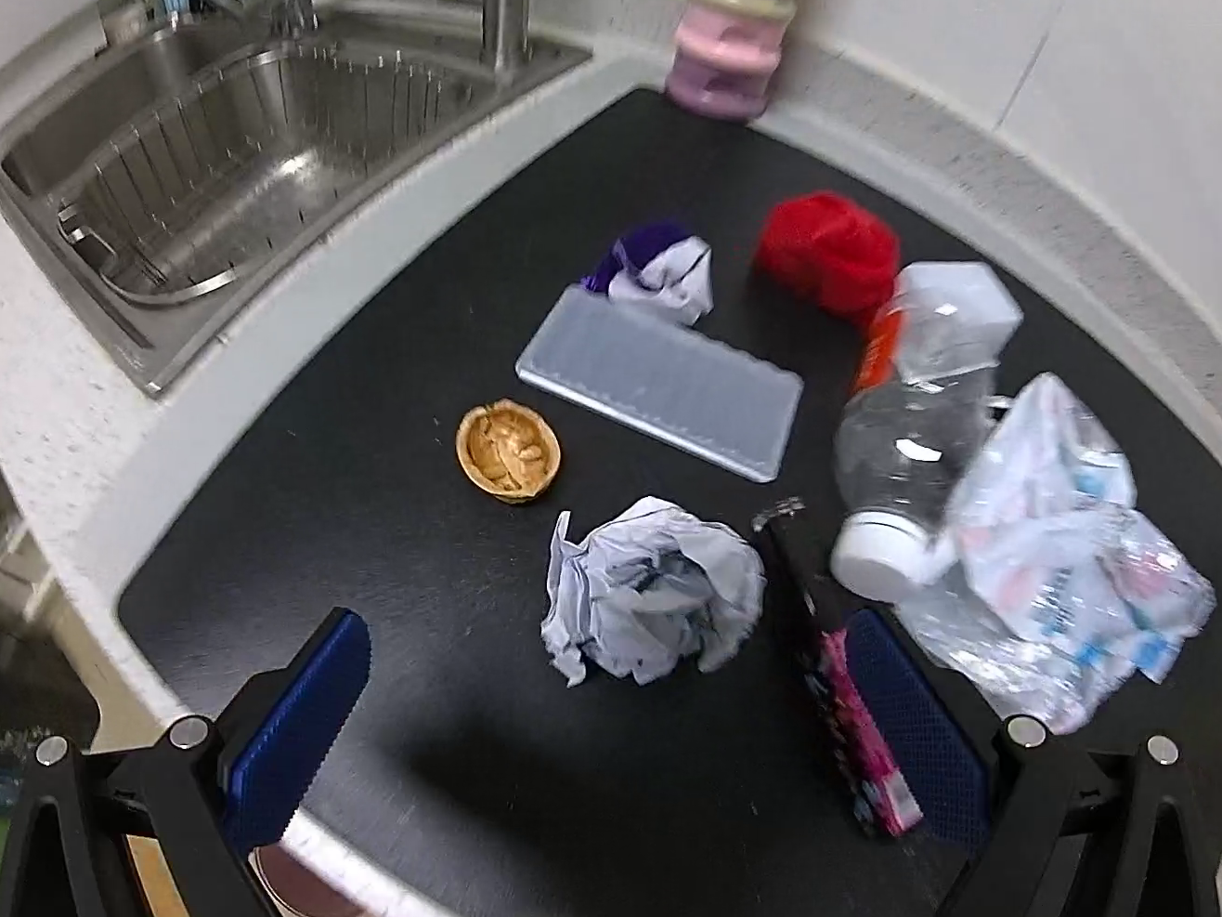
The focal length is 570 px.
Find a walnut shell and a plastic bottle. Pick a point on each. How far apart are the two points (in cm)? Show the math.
Walnut shell: at (508, 459), depth: about 20.0 cm
Plastic bottle: at (910, 445), depth: about 18.1 cm
Offset across the image: about 14.2 cm
Depth offset = 20.0 - 18.1 = 1.9 cm
Straight-line distance = sqrt(offset across the image^2 + depth offset^2) = sqrt(14.2^2 + 1.9^2) = 14.3 cm
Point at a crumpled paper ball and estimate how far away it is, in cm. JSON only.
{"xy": [650, 589], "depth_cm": 15.0}
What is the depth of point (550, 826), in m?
0.151
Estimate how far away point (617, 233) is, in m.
0.273
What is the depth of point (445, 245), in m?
0.258
